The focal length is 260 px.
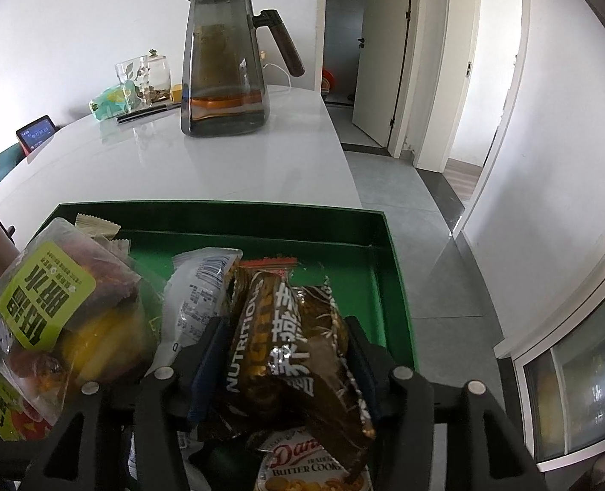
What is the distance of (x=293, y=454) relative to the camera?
73 millimetres

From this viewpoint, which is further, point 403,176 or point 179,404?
point 403,176

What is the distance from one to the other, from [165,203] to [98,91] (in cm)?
92.1

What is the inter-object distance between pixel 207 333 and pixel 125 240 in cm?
13.9

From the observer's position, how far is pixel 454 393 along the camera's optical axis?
0.214 ft

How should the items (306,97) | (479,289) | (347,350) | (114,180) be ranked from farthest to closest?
(479,289) → (306,97) → (114,180) → (347,350)

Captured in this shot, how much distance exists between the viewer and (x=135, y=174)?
27.1cm

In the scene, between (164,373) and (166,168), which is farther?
(166,168)

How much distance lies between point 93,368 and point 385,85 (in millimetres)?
2543

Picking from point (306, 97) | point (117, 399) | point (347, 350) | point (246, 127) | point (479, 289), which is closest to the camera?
point (117, 399)

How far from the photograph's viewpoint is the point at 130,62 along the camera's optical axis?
1.301 feet

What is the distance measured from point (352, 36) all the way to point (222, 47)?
3359 mm

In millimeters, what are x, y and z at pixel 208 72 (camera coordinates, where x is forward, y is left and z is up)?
(283, 122, 237)

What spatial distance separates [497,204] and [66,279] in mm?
1432

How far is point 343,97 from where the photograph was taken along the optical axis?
315.4cm

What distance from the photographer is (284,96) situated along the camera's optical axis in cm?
51.5

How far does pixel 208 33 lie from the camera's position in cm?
24.7

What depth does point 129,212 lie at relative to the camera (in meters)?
0.179

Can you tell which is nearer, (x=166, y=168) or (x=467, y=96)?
(x=166, y=168)

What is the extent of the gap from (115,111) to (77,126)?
0.164 m

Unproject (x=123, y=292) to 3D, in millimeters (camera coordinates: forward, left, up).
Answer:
(78, 65, -17)

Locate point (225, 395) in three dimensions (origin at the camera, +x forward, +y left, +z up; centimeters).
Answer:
(8.1, 2.7, -5.4)

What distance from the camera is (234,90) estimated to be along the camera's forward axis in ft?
1.010
